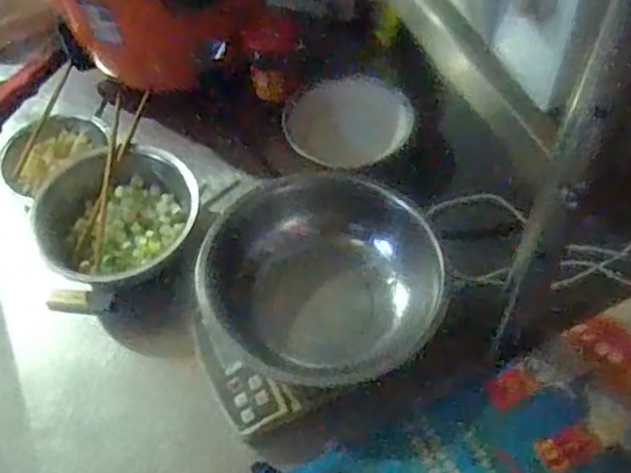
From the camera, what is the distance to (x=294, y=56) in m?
0.892

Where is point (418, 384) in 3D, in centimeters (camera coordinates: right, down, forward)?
(9.8, 14.0, 62.9)

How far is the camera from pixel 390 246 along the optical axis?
2.318ft

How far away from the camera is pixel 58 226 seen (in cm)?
76.9

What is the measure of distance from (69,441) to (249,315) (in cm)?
22.5

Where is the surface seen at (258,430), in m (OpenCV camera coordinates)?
(-0.057, 0.193, 0.664)

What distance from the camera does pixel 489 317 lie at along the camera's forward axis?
65.5cm

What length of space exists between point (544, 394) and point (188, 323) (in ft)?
1.210

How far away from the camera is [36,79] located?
3.082ft

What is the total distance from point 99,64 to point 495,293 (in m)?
0.613

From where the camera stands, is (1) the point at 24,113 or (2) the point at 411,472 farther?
(1) the point at 24,113

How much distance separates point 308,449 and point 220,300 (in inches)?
6.69

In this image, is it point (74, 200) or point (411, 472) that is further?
point (74, 200)

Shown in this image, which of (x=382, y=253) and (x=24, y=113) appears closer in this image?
(x=382, y=253)

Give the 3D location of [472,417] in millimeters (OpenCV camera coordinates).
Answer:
(144, 167, 608)

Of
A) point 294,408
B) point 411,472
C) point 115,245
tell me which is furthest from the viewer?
point 115,245

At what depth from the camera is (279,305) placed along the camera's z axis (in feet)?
2.231

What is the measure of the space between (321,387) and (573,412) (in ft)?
0.780

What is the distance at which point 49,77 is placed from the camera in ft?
3.049

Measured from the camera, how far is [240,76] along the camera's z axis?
2.923 ft

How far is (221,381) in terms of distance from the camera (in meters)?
0.692

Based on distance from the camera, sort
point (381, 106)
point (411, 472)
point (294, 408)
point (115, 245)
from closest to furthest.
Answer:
point (411, 472), point (294, 408), point (115, 245), point (381, 106)

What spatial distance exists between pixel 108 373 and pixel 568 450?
0.468 meters
